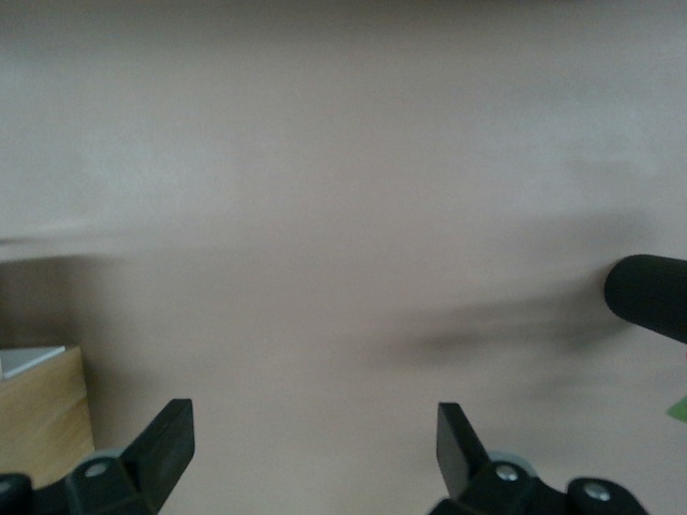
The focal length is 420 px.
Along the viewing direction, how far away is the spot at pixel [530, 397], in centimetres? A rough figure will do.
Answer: 59 centimeters
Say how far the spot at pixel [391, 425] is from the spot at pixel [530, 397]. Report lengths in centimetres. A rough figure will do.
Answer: 20 centimeters
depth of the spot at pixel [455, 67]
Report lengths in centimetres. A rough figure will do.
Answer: 54 centimeters
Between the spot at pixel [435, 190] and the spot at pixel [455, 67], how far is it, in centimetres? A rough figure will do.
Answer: 16 centimeters
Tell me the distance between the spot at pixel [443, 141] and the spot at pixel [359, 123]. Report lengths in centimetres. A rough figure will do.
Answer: 11 centimeters
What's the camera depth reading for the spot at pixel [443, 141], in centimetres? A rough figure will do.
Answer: 55 centimeters
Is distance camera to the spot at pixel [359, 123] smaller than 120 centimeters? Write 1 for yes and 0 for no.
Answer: 1
